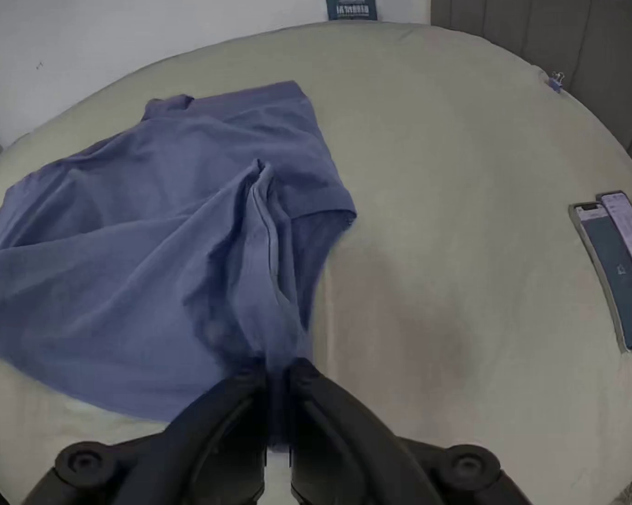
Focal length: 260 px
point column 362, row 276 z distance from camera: 6.4 inches
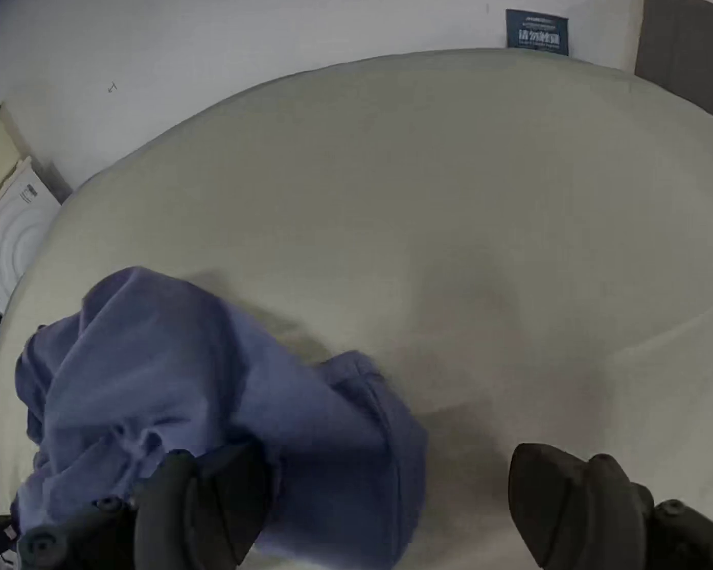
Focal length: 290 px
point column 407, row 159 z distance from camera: 9.0 inches
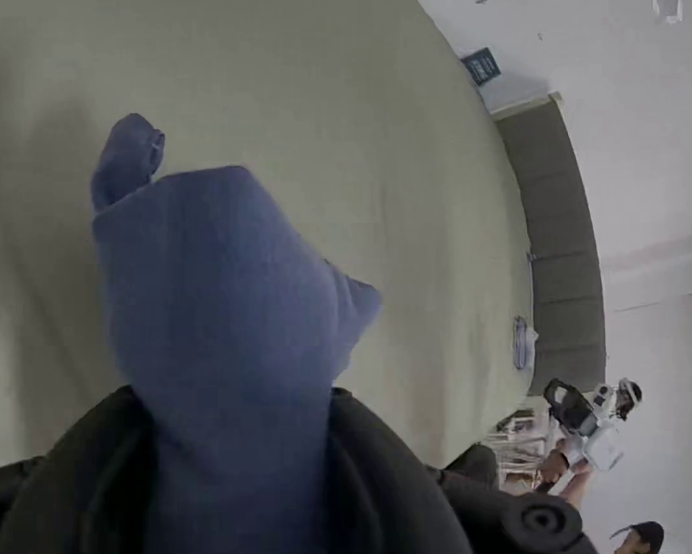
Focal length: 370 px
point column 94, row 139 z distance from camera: 5.6 inches
